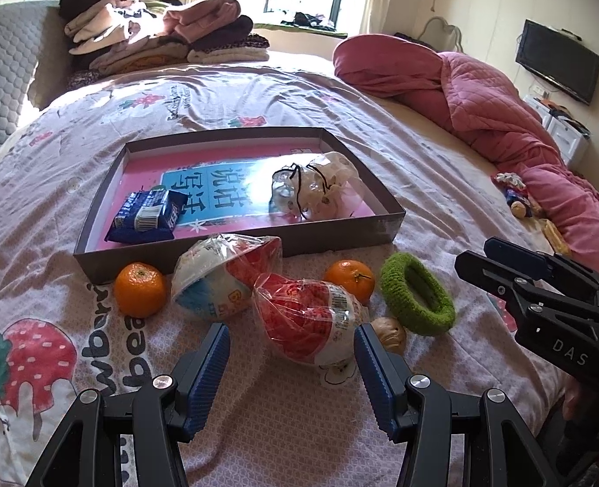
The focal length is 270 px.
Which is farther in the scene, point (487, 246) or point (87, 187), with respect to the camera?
point (87, 187)

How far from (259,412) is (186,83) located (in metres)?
0.773

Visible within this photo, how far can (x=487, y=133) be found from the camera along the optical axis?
55.8 centimetres

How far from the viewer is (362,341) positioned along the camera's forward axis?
0.330 ft

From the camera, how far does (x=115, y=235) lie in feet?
0.649

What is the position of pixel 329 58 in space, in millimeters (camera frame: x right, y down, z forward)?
(348, -2093, 2505)

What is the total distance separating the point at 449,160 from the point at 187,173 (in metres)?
0.479

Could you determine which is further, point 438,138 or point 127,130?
point 438,138

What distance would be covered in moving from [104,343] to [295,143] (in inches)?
14.27

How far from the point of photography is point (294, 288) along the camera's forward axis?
0.150 metres

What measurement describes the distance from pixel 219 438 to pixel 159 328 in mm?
86

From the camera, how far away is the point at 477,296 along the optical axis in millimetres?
219

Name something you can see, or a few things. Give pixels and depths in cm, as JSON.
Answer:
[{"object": "pale drawstring pouch", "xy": [314, 189], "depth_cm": 24.6}, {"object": "shallow cardboard tray", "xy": [229, 207], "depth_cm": 26.5}, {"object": "bedspread", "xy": [277, 90], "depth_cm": 60.2}, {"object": "wrapped red-and-white egg toy", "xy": [309, 324], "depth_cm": 13.7}, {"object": "blue snack packet", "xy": [146, 217], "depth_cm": 20.3}, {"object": "walnut", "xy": [390, 332], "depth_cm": 16.7}]

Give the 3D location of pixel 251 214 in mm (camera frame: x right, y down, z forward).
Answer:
(-47, -29, 262)

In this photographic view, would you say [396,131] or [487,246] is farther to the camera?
[396,131]

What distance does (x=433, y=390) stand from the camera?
6.7cm

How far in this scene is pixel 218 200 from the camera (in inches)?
10.70

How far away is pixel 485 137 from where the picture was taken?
1.865 ft
